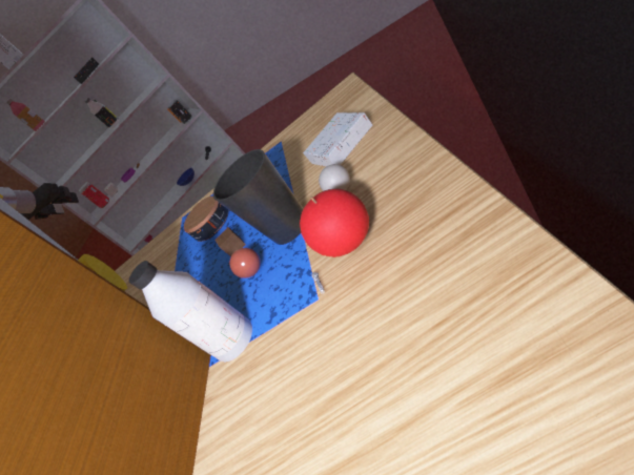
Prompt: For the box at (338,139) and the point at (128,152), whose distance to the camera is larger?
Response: the point at (128,152)

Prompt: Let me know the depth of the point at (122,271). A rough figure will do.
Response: 37 in

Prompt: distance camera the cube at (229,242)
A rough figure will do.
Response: 27 in

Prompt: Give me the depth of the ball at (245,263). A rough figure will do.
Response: 23 in

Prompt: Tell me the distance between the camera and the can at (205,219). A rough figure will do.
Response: 30 in

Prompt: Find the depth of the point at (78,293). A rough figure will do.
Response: 17 in

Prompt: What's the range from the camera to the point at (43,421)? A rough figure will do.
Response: 14 in

